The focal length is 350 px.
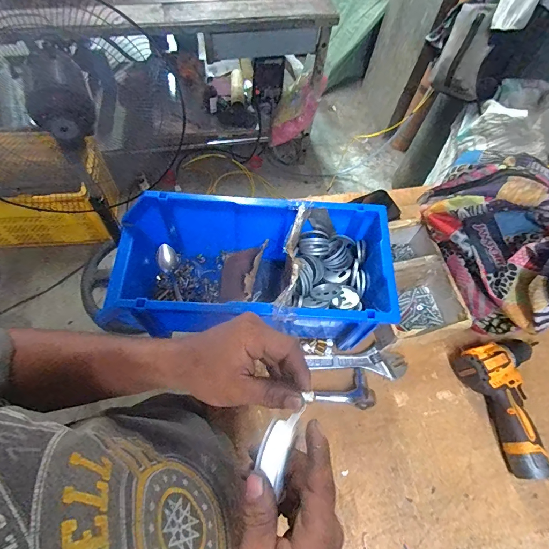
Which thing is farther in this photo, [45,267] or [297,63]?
[297,63]

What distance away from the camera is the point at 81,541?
19.8cm

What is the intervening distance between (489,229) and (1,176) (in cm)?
168.4

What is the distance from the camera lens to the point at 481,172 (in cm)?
59.9

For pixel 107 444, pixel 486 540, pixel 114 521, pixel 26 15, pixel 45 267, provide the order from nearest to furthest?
pixel 114 521, pixel 107 444, pixel 486 540, pixel 26 15, pixel 45 267

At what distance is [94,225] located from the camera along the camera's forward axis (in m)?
1.536

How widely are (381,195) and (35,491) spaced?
30.21 inches

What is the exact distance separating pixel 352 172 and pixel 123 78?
1234 millimetres

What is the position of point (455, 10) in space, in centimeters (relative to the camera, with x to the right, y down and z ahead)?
(57.3, -83.3, 110.2)

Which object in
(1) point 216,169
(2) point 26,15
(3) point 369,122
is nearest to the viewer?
(2) point 26,15

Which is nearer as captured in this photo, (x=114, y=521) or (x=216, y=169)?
(x=114, y=521)

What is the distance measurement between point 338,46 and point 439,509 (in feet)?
7.240

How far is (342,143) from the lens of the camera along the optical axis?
1.980m

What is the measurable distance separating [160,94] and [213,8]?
62.6 centimetres

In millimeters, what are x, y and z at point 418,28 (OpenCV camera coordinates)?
(650, -1112, 1577)

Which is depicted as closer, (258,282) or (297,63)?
(258,282)

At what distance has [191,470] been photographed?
12.67 inches

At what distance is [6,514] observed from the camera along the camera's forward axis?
17.9 cm

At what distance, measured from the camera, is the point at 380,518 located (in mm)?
532

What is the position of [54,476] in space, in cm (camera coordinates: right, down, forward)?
(-13.2, 12.1, 21.0)

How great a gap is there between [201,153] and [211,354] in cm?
162.3

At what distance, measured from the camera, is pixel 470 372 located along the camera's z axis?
1.935 ft

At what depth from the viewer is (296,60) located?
2243mm
